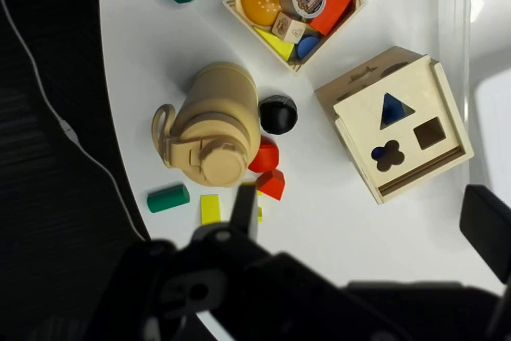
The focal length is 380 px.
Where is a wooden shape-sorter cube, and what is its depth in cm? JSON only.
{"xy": [403, 128], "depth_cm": 48.7}
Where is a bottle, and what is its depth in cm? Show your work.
Location: (229, 89)
Edges: (183, 104), (259, 147)
Apparent size = √((259 - 183)² + (147 - 104)²) = 87 px
Physical size ≈ 8.8 cm
Depth = focal length · physical size / apparent size = 380 · 8.8 / 87 = 38.4 cm
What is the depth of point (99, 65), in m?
1.126
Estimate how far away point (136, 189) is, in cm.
59.5
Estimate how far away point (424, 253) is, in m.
0.739
